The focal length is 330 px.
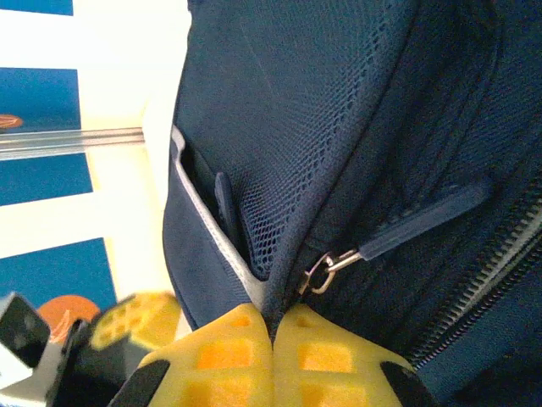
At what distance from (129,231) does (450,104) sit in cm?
80.7

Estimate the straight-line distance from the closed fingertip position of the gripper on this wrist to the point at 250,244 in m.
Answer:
0.025

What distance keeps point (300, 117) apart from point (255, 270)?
4.8 centimetres

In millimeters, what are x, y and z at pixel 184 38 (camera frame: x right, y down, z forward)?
(-117, -227, 455)

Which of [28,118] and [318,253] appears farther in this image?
[28,118]

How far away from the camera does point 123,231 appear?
0.785m

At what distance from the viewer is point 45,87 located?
572 millimetres

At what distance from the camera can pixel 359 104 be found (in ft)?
0.263

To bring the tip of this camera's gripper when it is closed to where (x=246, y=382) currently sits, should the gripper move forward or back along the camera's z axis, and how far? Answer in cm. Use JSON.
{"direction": "back", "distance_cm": 3.7}

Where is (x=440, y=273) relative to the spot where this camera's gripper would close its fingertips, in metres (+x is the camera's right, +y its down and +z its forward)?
(0.047, -0.014, 0.000)

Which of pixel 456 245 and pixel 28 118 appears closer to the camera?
pixel 456 245

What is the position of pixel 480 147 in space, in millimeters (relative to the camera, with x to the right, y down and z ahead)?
(55, -15, 86)

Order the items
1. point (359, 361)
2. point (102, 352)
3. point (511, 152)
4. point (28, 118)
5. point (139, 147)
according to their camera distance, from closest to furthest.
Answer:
point (359, 361)
point (511, 152)
point (102, 352)
point (28, 118)
point (139, 147)

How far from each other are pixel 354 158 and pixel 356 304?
0.043 meters

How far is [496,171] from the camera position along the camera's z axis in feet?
0.279

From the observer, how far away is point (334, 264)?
0.085 metres

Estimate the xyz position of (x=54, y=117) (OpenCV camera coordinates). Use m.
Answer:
(-0.441, -0.177, 0.677)

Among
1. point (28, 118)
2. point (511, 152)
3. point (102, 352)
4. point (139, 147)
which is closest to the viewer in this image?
point (511, 152)

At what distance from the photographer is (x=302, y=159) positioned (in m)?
0.095

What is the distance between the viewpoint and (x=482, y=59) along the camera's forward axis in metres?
0.084

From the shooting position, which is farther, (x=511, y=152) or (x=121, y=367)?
(x=121, y=367)

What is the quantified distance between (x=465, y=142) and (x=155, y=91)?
0.641 metres

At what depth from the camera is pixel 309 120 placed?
0.318 ft

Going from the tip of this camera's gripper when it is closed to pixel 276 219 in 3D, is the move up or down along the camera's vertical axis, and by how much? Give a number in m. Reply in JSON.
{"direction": "up", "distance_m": 0.029}

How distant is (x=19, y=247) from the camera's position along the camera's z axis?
688 mm

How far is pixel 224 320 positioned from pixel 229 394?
22 millimetres

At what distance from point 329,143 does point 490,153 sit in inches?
1.65
